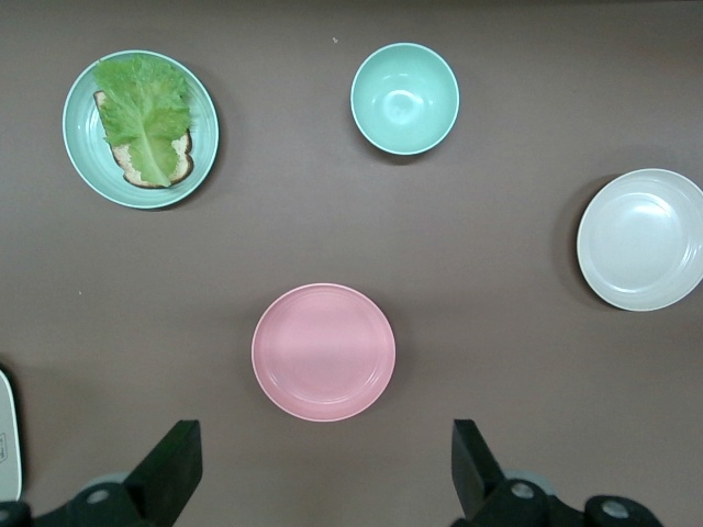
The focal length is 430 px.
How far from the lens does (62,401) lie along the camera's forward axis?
61.2 centimetres

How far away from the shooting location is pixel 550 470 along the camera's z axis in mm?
638

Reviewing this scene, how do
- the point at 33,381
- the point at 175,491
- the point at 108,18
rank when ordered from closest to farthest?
the point at 175,491
the point at 108,18
the point at 33,381

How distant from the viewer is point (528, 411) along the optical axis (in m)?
0.63

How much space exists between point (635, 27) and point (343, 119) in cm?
41.0

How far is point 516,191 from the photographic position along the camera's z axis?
589 mm

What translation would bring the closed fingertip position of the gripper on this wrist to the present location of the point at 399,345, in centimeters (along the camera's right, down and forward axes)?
(7.4, 4.8, 44.8)

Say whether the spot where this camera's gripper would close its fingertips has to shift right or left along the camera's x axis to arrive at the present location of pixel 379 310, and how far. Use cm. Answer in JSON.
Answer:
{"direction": "right", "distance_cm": 4.4}

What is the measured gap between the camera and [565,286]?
0.61 m

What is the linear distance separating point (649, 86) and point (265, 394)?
68.7cm

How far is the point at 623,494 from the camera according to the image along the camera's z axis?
643 millimetres

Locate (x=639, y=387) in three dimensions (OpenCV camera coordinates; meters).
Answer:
(0.422, 0.176, 0.625)

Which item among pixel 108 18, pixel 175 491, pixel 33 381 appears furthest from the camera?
pixel 33 381

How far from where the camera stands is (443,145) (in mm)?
580

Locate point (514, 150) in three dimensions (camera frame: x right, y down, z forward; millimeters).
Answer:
(219, -161, 583)

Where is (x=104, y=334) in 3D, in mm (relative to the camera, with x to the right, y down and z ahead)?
(-356, 94, 602)

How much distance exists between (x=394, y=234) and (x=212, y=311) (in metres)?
0.28

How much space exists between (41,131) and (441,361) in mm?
636

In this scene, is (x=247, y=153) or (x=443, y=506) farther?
(x=443, y=506)

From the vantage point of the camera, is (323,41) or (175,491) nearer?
(175,491)

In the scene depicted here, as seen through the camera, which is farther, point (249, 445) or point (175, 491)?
point (249, 445)

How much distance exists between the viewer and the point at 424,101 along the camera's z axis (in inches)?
22.03

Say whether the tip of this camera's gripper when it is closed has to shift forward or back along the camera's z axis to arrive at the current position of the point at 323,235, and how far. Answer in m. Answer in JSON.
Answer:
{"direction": "forward", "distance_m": 0.428}

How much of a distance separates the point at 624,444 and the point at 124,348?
751mm

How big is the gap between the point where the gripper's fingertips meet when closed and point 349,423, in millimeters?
489

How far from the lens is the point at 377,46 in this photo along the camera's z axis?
0.56 m

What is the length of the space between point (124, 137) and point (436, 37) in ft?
1.41
